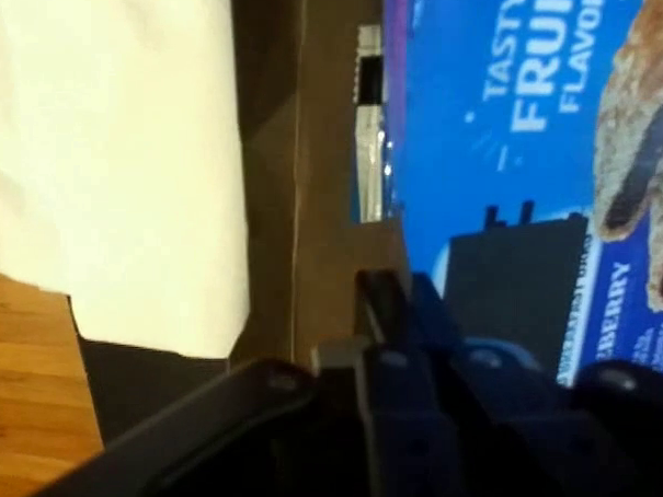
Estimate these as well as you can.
Prompt: Which one's further back, the point at 55,54 or the point at 377,428?
Response: The point at 55,54

Prompt: The point at 15,483 or the point at 251,33: which one is farther away from the camera?
Response: The point at 15,483

Prompt: What's the depth of the point at 250,44 in this frame?
Response: 28.5 cm

